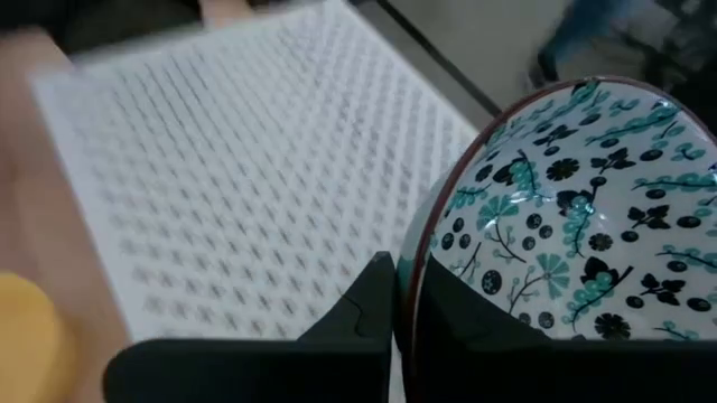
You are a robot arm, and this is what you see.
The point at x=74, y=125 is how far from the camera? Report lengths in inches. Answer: 7.6
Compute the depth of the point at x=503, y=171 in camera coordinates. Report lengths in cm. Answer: 14.0
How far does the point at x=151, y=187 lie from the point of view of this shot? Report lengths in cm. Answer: 18.1
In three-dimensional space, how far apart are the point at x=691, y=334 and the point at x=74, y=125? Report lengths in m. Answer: 0.297
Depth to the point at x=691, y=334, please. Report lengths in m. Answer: 0.133
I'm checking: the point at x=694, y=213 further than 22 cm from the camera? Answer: No.
